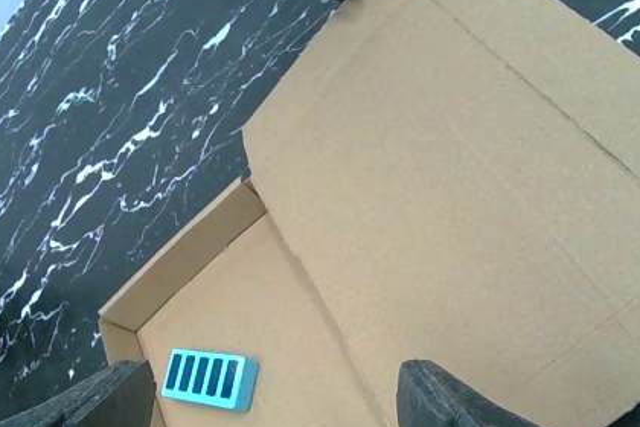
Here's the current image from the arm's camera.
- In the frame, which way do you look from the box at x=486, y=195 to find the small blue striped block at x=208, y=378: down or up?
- Down.
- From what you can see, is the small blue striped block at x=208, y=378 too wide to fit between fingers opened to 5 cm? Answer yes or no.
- No.
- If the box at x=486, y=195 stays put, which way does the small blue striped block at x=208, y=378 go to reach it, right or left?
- Right.
